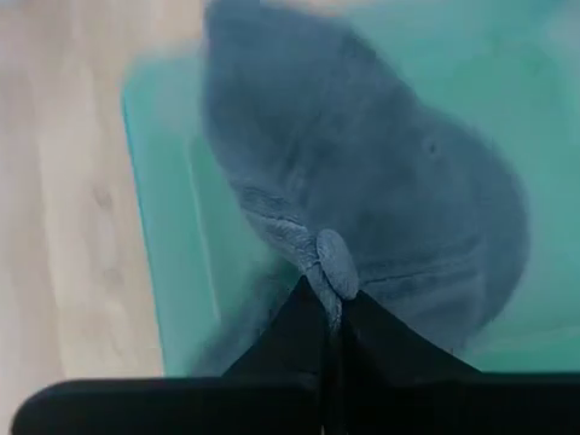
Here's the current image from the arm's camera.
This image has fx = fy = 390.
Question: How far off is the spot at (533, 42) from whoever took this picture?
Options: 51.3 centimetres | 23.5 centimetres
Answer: 23.5 centimetres

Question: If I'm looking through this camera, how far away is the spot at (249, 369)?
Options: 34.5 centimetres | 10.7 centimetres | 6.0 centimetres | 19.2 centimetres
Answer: 6.0 centimetres

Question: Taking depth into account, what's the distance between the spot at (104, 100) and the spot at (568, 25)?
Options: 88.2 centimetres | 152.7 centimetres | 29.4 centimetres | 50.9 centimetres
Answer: 29.4 centimetres

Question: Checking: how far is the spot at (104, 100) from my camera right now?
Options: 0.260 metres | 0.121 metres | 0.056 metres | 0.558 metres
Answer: 0.260 metres

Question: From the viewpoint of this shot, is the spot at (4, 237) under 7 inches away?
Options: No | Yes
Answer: No

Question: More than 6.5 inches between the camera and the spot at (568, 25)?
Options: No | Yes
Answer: Yes

